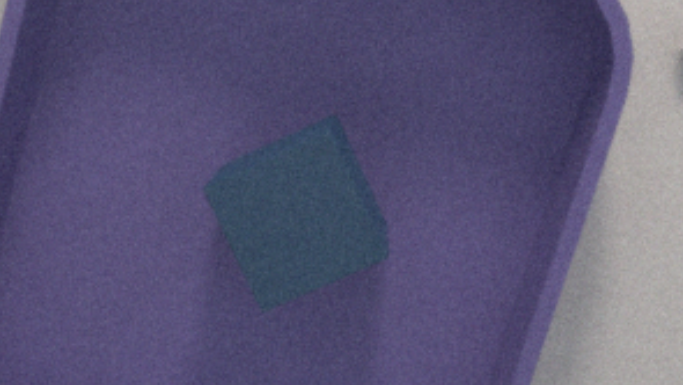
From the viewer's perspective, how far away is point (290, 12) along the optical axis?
413 mm

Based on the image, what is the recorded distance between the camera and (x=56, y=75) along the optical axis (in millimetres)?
423

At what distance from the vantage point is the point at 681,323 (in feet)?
1.441

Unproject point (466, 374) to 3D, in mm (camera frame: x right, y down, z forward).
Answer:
(59, 85, 445)

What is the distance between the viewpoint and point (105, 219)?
0.436 metres

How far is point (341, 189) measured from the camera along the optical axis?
37.1 centimetres

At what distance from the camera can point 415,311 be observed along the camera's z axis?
44.0 cm

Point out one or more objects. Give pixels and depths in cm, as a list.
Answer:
- tray (218, 66): 41.9 cm
- block (299, 214): 37.4 cm

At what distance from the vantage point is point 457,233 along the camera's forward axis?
431mm

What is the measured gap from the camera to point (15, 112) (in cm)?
40.6
